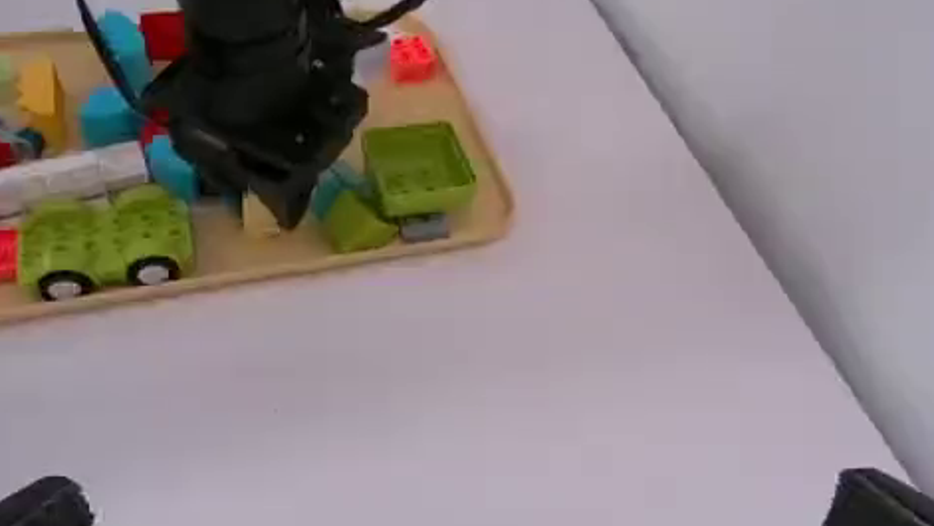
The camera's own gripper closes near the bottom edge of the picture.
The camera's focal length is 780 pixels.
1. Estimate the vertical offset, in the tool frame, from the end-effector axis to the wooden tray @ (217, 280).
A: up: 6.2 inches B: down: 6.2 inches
B
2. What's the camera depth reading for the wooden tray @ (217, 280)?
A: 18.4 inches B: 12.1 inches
A
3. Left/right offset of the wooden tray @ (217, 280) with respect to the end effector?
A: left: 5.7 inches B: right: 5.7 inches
A
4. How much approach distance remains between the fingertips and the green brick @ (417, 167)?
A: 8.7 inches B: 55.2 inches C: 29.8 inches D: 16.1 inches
D
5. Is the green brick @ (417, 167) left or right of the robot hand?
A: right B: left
B
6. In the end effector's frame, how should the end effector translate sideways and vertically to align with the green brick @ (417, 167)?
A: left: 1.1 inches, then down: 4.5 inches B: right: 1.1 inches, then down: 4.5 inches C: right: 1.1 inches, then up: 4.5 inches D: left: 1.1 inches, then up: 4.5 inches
A
